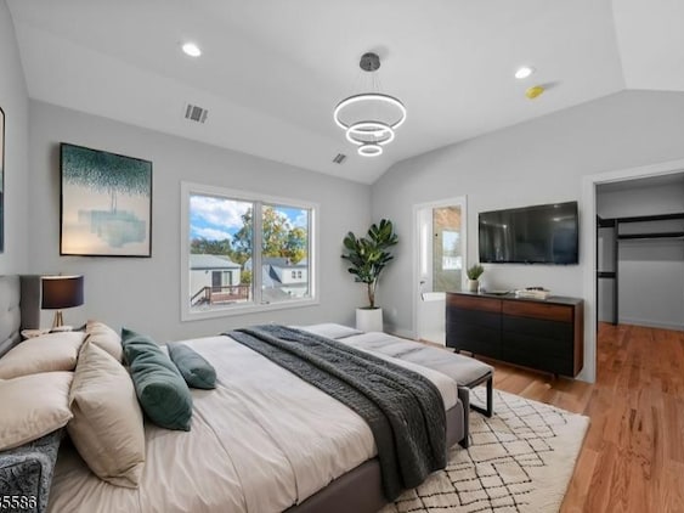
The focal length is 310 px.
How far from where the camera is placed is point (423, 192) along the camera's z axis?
4976 millimetres

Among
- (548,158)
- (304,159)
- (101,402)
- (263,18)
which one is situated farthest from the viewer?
(304,159)

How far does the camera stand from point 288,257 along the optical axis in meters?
4.98

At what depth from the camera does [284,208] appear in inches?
193

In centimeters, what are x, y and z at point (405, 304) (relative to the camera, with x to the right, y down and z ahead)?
(110, 82, 532)

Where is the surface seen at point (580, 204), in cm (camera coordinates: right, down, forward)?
(266, -57, 334)

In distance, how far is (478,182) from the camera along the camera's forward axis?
427 cm

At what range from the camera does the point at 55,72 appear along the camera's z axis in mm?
2895

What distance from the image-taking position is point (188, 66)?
300 cm

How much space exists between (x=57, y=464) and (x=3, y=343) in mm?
1210

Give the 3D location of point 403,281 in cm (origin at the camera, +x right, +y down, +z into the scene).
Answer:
(109, 43, 536)

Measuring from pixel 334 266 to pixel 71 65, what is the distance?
382 centimetres

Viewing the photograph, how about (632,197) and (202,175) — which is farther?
(632,197)

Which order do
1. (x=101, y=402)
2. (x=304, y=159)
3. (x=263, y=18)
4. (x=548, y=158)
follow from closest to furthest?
(x=101, y=402) → (x=263, y=18) → (x=548, y=158) → (x=304, y=159)

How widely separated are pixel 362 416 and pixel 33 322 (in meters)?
2.54

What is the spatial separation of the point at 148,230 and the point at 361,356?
110 inches

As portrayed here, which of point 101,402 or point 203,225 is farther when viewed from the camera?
point 203,225

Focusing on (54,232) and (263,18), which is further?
(54,232)

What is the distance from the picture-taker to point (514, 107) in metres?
3.46

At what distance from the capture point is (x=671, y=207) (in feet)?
16.6

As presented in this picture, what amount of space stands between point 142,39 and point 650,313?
26.8 feet

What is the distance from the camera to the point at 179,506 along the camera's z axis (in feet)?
3.47

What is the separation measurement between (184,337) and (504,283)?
4080mm
